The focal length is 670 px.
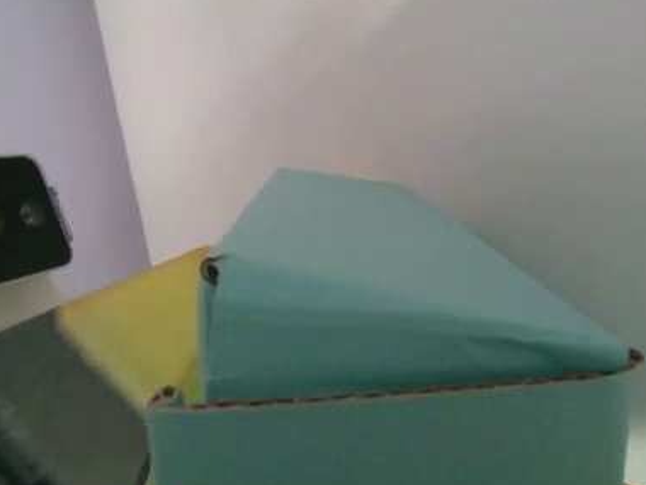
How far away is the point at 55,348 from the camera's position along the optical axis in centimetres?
17.6

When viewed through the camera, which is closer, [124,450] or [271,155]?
[124,450]

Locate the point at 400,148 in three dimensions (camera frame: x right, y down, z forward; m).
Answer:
(0.028, -0.033, 0.234)

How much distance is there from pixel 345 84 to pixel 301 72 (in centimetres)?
4.1

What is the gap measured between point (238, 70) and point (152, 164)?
259mm

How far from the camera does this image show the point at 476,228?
203mm

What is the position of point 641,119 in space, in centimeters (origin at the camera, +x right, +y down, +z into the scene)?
(7.1, -2.7, 14.1)

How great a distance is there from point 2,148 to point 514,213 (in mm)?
587

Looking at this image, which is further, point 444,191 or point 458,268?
point 444,191

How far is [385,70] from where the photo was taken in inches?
9.20

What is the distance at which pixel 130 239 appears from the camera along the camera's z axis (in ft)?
2.28

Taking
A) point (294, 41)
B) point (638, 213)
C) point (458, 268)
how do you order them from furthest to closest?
point (294, 41) → point (638, 213) → point (458, 268)

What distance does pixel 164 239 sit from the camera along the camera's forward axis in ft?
2.04

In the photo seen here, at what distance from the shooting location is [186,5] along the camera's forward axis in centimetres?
42.4

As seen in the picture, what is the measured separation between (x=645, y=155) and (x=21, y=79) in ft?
2.10

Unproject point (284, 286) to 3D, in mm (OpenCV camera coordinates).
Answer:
(-3, 4, 61)

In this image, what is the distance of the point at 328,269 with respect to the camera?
67 millimetres

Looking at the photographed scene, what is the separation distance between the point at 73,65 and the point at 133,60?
122 millimetres

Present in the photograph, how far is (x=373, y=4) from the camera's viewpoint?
0.762ft

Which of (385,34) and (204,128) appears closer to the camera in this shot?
(385,34)

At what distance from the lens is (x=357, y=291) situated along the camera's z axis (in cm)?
6.1

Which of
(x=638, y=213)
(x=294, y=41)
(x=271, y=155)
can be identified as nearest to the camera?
(x=638, y=213)

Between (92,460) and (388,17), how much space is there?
0.16 m
